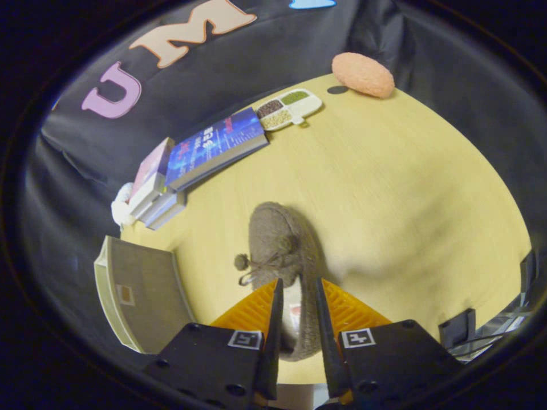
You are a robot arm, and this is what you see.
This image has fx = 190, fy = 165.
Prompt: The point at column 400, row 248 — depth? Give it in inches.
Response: 7.4

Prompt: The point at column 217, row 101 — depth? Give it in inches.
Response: 23.9

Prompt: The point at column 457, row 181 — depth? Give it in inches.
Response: 6.8

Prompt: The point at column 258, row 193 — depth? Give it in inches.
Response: 13.7

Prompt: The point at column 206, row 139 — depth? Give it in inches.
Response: 17.5

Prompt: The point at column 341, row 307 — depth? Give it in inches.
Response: 3.6

